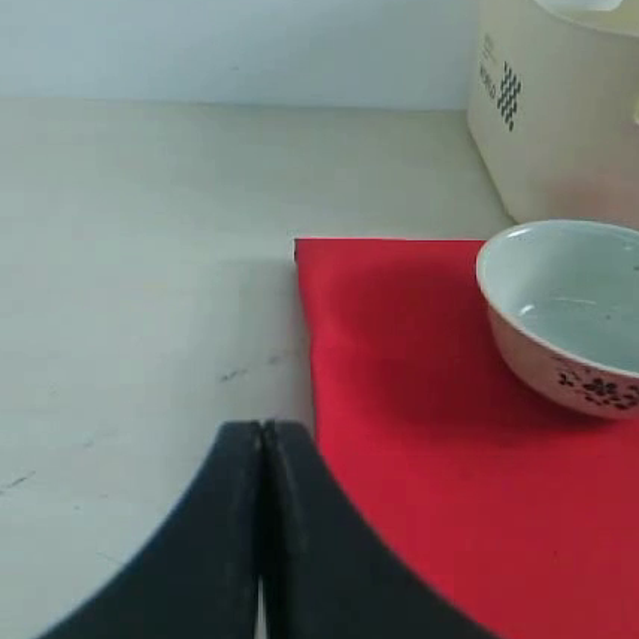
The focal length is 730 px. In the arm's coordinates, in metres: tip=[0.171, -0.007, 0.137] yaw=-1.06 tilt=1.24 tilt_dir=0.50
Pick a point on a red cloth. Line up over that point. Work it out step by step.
Red cloth: at (583, 535)
Going straight down, the gripper lands: below the picture
Offset right in the picture ≈ 0.136 m
Offset up in the picture ≈ 0.097 m
Picture right, in the arm's axes = (cos(yaw), sin(yaw)) = (cos(-1.06), sin(-1.06)) = (0.489, -0.872)
Picture up, in the arm's axes = (-sin(yaw), cos(yaw)) = (0.872, 0.489)
Move = offset right * picture right + offset up * picture up = 0.136 * (0.489, -0.872) + 0.097 * (0.872, 0.489) = (0.151, -0.071) m
Goal = tip + move = (0.171, -0.007) + (0.151, -0.071) = (0.322, -0.078) m
Distance to move = sqrt(0.151^2 + (-0.071)^2) = 0.167 m
Lined up before the move (within 0.02 m)? 0.167 >= 0.02, so no
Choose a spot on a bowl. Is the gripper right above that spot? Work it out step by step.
Bowl: at (612, 320)
Going straight down, the gripper lands: below the picture
Offset right in the picture ≈ 0.190 m
Offset up in the picture ≈ 0.218 m
Picture right, in the arm's axes = (cos(yaw), sin(yaw)) = (cos(-1.06), sin(-1.06)) = (0.489, -0.872)
Picture up, in the arm's axes = (-sin(yaw), cos(yaw)) = (0.872, 0.489)
Move = offset right * picture right + offset up * picture up = 0.190 * (0.489, -0.872) + 0.218 * (0.872, 0.489) = (0.283, -0.059) m
Goal = tip + move = (0.171, -0.007) + (0.283, -0.059) = (0.454, -0.066) m
Distance to move = sqrt(0.283^2 + (-0.059)^2) = 0.289 m
Lined up (within 0.02 m)? 0.289 >= 0.02, so no
